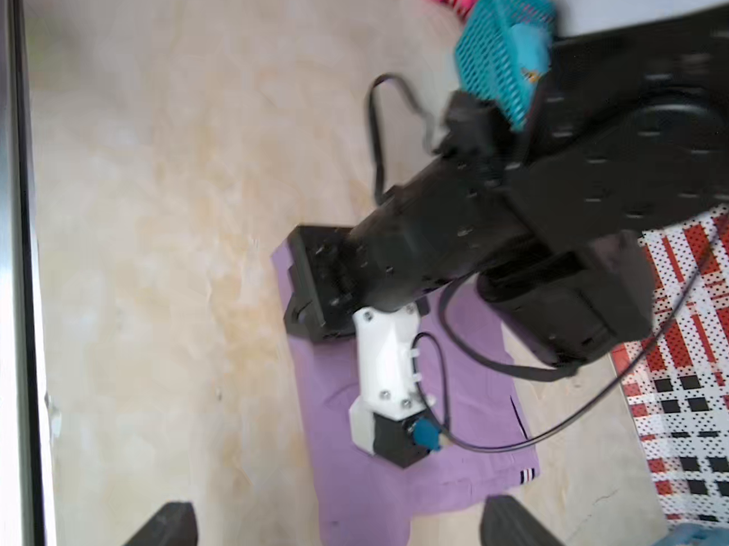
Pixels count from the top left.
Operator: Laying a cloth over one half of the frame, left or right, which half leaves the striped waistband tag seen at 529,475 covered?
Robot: Right.
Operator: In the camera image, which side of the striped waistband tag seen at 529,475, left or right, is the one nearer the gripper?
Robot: Left.
